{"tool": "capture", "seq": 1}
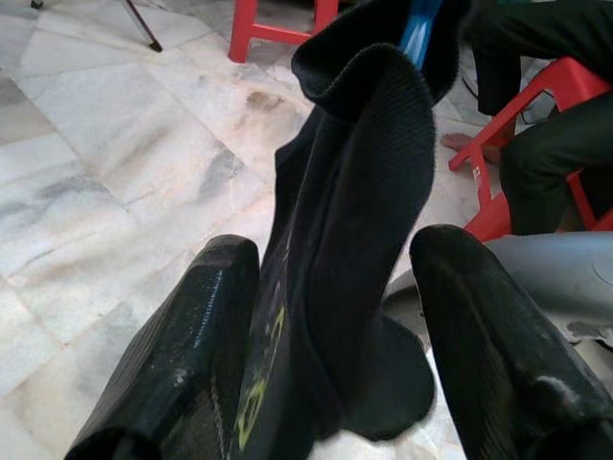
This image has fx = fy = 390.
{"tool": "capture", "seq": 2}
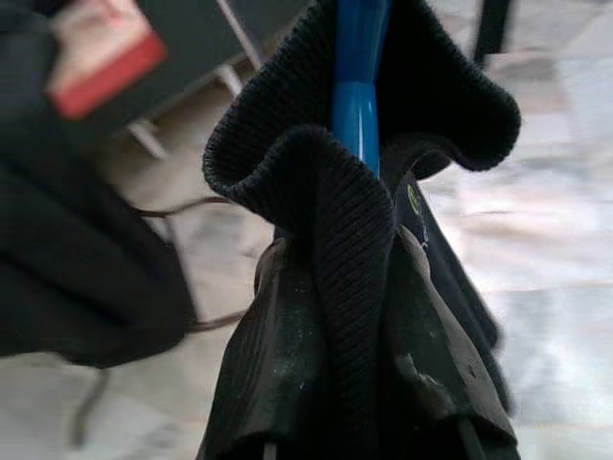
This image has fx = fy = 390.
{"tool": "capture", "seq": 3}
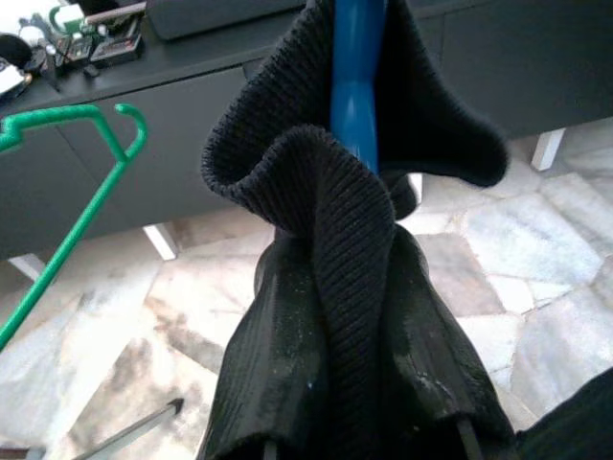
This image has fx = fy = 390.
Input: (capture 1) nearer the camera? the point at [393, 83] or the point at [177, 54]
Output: The point at [393, 83]
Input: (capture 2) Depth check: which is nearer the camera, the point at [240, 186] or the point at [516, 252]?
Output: The point at [240, 186]
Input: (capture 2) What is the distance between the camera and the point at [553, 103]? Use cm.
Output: 101.9cm
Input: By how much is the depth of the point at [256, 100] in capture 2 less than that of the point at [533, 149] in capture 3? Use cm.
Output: 108.2cm
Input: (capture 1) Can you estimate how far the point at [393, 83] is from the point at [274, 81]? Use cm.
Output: 128.9cm
